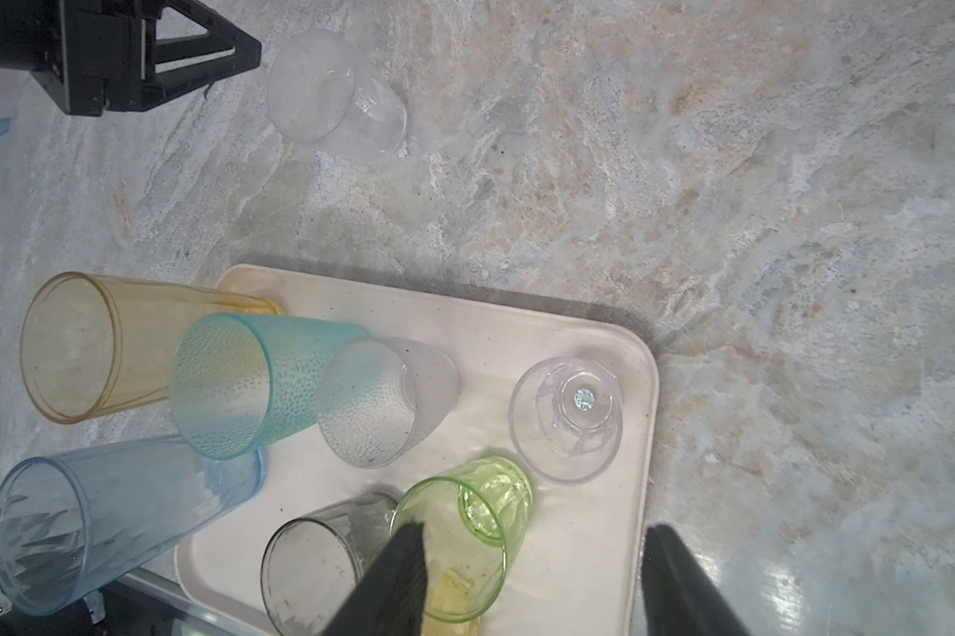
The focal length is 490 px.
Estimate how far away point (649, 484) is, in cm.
32.7
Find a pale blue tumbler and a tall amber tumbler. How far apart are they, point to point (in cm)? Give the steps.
Pale blue tumbler: pixel (90, 511), depth ≈ 28.6 cm
Tall amber tumbler: pixel (105, 326), depth ≈ 28.8 cm
Offset in the image plane ≈ 10.1 cm
Depth offset = 28.8 − 28.6 = 0.2 cm
Straight-line distance = √(offset in the image plane² + depth offset²) = √(10.1² + 0.2²) = 10.1 cm
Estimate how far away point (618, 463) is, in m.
0.33
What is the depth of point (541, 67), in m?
0.37
